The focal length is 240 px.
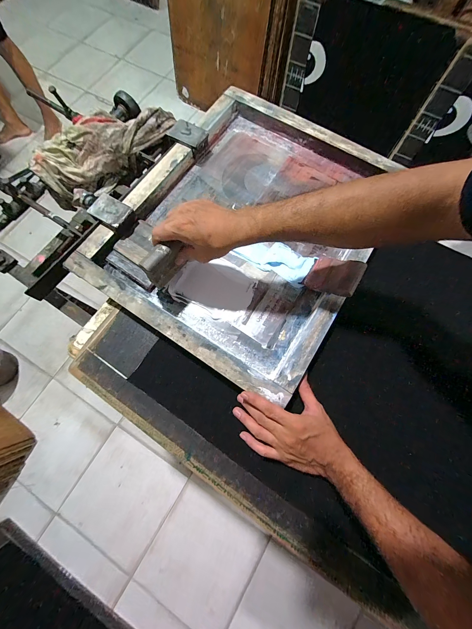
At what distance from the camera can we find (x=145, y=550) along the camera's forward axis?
3.196 feet

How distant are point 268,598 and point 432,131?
88.40 inches

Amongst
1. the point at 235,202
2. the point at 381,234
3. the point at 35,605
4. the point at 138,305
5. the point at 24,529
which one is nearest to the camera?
the point at 381,234

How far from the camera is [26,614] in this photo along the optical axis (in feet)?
2.749

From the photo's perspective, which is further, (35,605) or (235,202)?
(35,605)

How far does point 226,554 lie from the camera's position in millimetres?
1011

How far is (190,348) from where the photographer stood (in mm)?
399

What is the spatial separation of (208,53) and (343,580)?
88.24 inches

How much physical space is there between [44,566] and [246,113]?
1.712m

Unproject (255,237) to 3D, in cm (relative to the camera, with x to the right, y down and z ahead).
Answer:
(2.7, -10.6, 32.7)

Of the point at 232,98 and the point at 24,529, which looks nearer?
the point at 232,98

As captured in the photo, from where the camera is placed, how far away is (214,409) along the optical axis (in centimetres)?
41.2

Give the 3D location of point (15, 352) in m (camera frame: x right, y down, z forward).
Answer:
(-1.074, 0.186, 1.166)

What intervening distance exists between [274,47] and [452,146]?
1053 mm

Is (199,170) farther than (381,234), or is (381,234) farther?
(199,170)

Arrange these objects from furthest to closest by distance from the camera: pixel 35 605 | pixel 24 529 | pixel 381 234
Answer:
1. pixel 24 529
2. pixel 35 605
3. pixel 381 234

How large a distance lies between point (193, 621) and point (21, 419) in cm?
110.6

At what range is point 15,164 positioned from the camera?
1583 millimetres

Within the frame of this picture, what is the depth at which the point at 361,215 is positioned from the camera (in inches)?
10.98

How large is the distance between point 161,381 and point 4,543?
1.207m

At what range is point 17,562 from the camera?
0.926 meters

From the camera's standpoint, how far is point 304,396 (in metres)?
0.389

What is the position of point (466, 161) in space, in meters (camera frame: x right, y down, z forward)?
(0.227, -0.151, 0.236)
